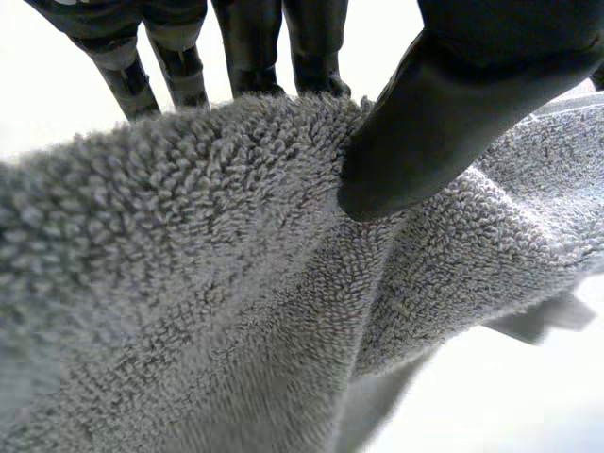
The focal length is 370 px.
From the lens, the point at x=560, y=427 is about 47.8 centimetres away.
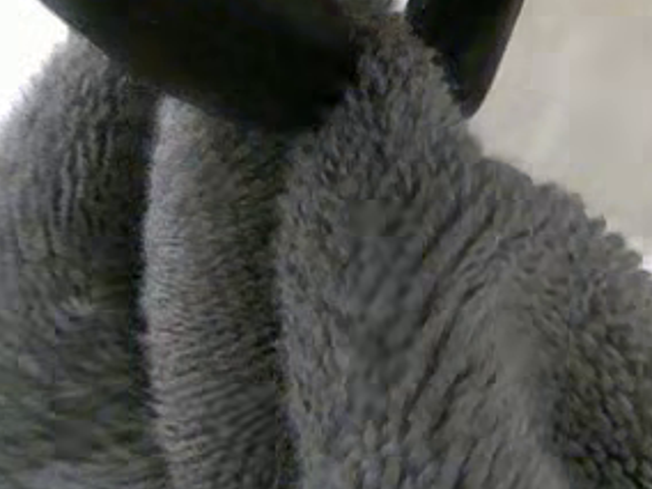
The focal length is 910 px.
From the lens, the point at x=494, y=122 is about 94.2 centimetres away.
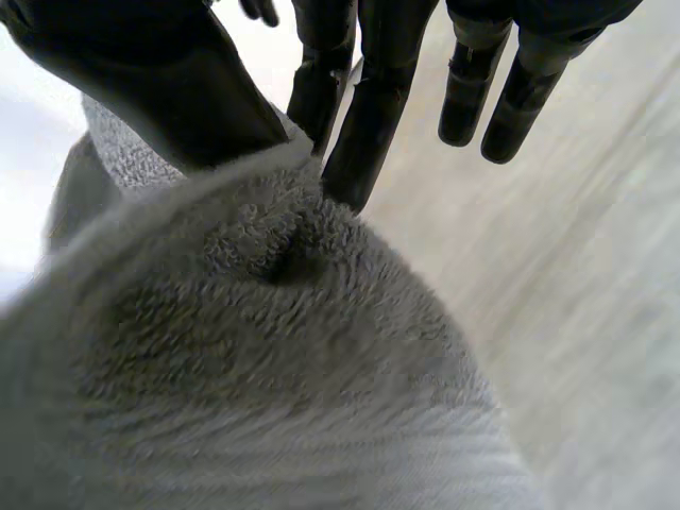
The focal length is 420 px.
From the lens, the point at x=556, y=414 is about 51.7 centimetres away.
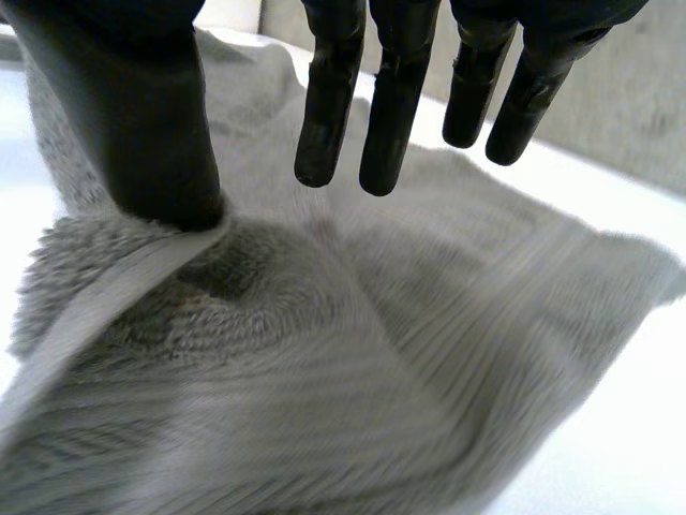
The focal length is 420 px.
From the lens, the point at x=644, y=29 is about 51.9 centimetres away.
